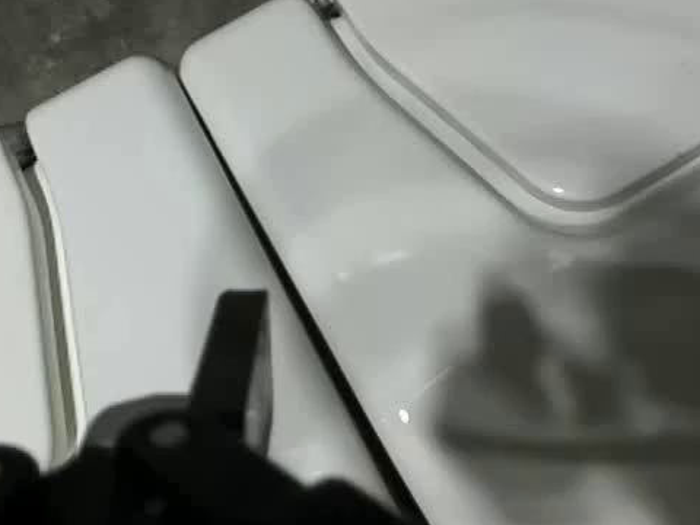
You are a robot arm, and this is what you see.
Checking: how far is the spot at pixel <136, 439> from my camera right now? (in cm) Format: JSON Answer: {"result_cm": 12}
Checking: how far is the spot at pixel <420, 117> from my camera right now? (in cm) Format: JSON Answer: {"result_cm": 36}
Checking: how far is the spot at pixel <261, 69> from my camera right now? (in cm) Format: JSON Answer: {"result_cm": 37}
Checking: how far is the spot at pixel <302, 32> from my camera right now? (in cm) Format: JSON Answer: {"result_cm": 37}
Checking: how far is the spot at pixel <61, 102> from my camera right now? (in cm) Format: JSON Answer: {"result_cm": 38}
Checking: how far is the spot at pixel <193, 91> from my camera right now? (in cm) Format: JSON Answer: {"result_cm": 37}
